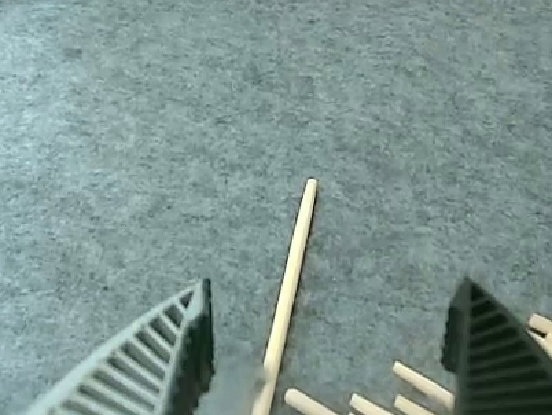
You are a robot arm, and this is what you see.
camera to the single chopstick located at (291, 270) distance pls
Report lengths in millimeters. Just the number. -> 237
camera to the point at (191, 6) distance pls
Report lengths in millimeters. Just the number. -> 350
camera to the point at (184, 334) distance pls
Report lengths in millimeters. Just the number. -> 110
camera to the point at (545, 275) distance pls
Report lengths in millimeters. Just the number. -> 258
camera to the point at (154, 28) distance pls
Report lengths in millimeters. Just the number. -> 333
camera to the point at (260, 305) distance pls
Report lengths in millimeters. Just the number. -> 231
